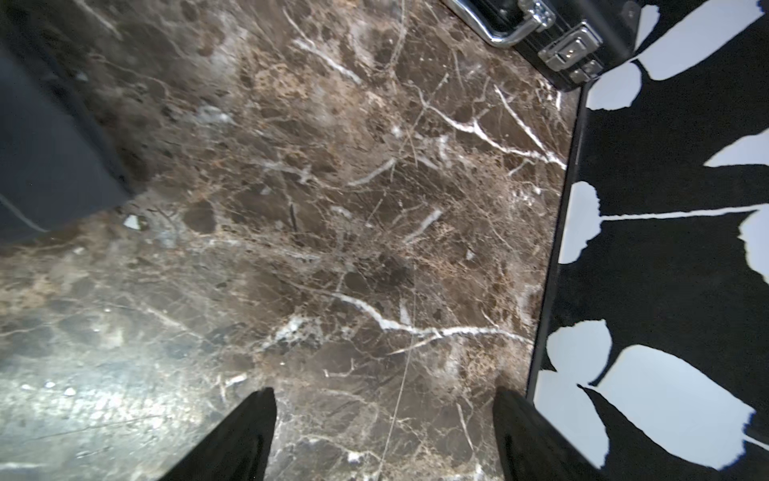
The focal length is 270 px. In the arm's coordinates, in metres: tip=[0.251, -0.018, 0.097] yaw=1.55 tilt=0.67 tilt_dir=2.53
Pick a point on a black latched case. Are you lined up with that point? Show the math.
Black latched case: at (575, 37)
Spot straight below the gripper: (327, 337)
Gap right in the image ≈ 0.195 m
Gap up in the image ≈ 0.226 m
Image right, in the arm's axes = (cos(yaw), sin(yaw)) = (cos(1.55), sin(1.55)) = (0.021, 1.000)
Image up, in the arm's axes = (-sin(yaw), cos(yaw)) = (-1.000, 0.021)
Move = gap right × image right + gap up × image up = 0.195 × (0.021, 1.000) + 0.226 × (-1.000, 0.021) = (-0.222, 0.200) m
Target = tip + move = (0.251, -0.018) + (-0.222, 0.200) = (0.029, 0.182) m
Distance to move = √((-0.222)² + 0.200²) = 0.299 m
Lined up (within 0.02 m)? 0.299 ≥ 0.02, so no
